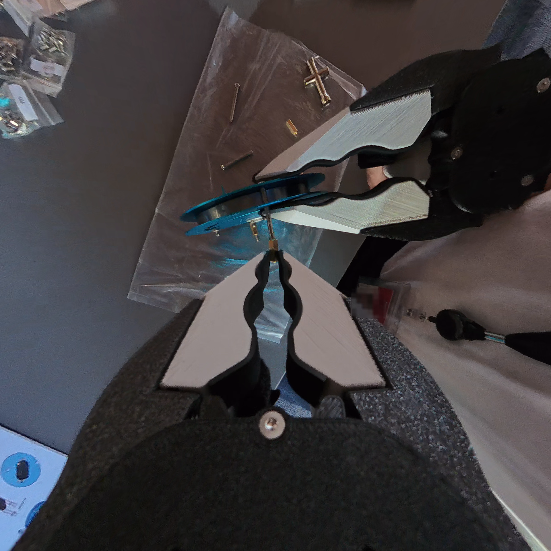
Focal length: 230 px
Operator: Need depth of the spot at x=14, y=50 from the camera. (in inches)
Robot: approximately 8.8 inches
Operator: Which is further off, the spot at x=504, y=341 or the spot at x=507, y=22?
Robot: the spot at x=507, y=22
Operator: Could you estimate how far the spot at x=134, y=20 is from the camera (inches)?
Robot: approximately 9.0 inches
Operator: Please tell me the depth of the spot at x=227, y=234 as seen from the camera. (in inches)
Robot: approximately 10.0 inches
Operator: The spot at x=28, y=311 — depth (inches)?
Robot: approximately 9.6 inches
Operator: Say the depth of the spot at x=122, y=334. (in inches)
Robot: approximately 10.0 inches
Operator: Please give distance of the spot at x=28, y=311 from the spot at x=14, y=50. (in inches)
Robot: approximately 10.1 inches
